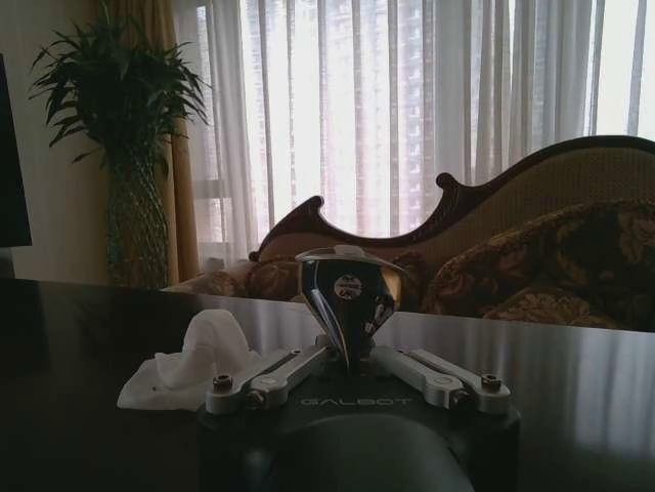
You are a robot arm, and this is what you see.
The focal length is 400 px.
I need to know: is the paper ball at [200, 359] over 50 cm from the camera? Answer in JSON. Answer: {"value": false}
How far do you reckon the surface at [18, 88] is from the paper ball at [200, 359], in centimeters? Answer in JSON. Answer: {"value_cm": 266}
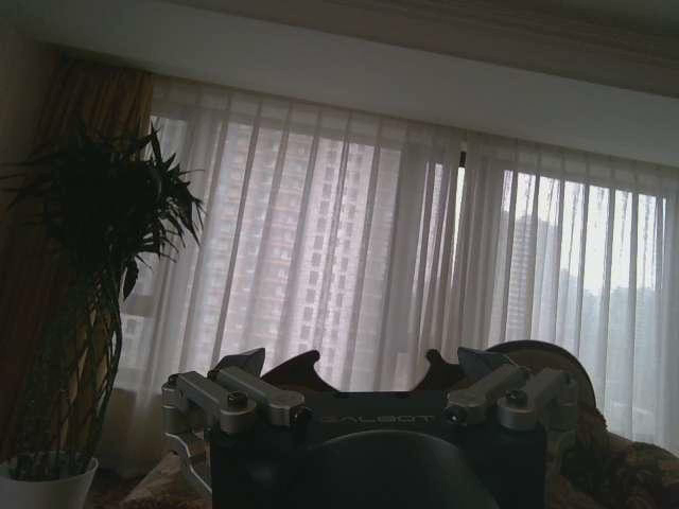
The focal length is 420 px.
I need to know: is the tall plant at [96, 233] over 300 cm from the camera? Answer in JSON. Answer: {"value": false}
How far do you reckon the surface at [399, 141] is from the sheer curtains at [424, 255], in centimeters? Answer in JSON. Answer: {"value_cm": 73}
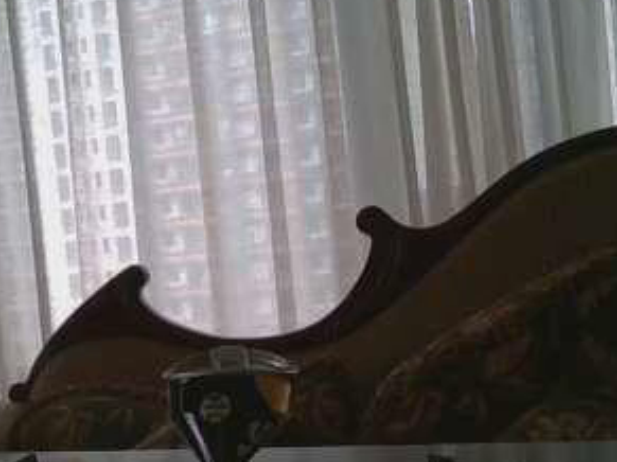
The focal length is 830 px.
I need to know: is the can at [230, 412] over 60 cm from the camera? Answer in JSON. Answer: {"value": false}
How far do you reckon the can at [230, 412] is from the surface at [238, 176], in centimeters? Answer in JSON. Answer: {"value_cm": 212}
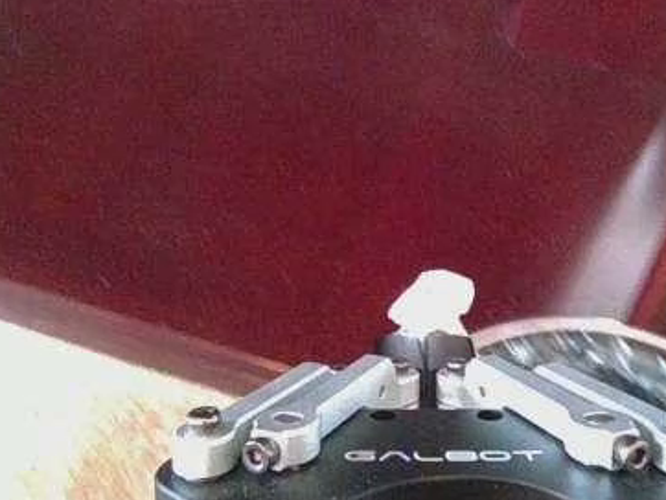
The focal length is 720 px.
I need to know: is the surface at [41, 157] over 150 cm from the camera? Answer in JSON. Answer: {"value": false}
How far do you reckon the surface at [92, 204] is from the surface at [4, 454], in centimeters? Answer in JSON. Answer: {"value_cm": 19}
